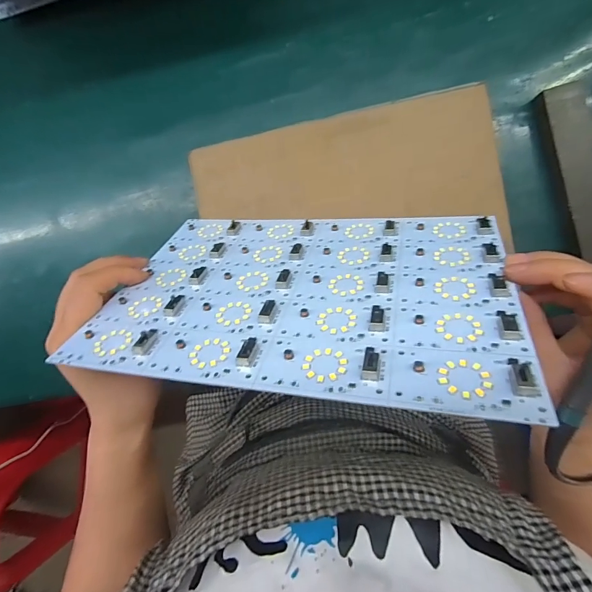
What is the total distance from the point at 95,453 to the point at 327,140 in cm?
30.1

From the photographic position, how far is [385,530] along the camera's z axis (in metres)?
0.214

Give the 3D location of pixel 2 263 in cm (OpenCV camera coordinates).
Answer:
(-27.0, -3.0, 34.7)

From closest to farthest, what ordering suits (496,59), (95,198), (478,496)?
(478,496) < (496,59) < (95,198)

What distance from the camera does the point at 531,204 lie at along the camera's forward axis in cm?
31.1

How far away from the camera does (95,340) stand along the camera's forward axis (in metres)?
0.213

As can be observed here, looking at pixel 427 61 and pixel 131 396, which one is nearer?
pixel 131 396

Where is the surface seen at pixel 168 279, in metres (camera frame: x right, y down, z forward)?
(-0.087, -0.011, 0.257)

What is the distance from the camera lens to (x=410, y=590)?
194 mm

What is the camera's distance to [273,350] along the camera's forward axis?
0.190 metres

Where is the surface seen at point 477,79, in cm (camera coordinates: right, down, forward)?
(15.0, -17.9, 31.1)

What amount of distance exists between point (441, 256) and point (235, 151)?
0.616 feet

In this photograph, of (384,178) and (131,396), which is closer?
(131,396)

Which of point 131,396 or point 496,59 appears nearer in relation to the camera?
point 131,396

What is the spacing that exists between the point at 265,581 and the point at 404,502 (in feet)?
0.279

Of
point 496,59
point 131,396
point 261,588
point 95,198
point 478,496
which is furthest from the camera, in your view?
point 95,198

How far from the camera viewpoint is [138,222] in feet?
1.121

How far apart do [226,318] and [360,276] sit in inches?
3.31

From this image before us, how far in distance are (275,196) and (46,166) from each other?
8.59 inches

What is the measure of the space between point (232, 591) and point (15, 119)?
0.417 metres

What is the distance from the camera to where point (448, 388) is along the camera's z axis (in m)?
0.157

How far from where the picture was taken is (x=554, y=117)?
29.5 centimetres

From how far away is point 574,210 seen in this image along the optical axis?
297 mm
